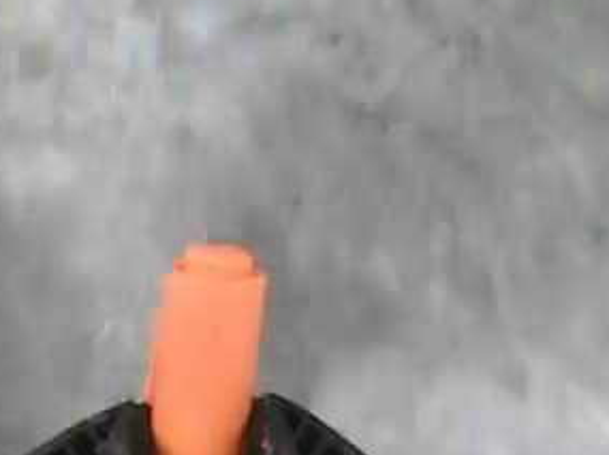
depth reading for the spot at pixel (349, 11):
140 millimetres.
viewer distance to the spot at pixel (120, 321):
149 millimetres.
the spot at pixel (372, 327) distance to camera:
149 millimetres.
